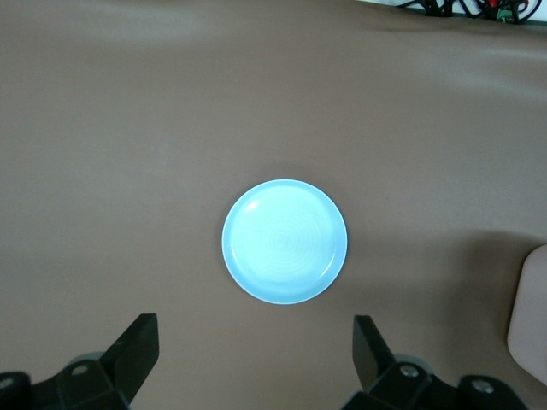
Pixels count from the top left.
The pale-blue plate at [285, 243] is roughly 7.4 inches across.
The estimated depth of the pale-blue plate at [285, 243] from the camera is 19.9 inches.
